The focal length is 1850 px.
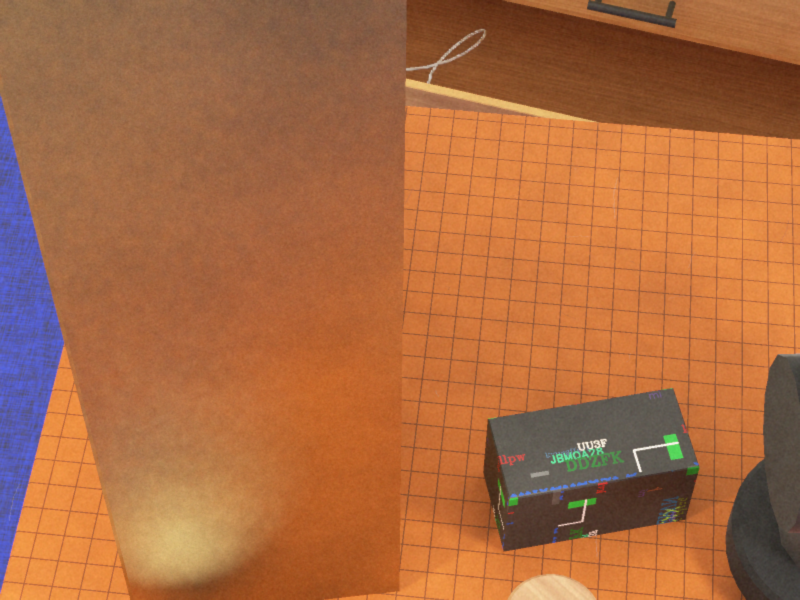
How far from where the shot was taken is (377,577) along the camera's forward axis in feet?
4.000

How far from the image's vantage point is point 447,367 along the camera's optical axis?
1.343 metres

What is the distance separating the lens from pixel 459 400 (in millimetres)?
1326

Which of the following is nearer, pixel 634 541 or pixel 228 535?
pixel 228 535

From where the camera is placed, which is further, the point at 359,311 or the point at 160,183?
the point at 359,311

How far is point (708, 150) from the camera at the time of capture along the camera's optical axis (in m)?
1.461

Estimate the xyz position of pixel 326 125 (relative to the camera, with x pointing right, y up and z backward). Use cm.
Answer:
(-3.3, 7.9, -84.1)

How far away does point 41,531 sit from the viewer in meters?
1.264

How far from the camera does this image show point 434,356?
1348 millimetres

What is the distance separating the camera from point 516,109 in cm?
211.1

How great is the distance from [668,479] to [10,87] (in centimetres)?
58.3

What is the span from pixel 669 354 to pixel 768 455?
0.622 ft

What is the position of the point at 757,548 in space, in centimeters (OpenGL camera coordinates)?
(23.5, -16.4, -122.1)

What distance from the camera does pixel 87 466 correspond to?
129.4cm

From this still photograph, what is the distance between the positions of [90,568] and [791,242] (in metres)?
0.577

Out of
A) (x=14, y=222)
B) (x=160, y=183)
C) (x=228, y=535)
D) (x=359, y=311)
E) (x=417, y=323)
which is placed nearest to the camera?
(x=160, y=183)

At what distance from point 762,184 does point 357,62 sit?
27.55 inches
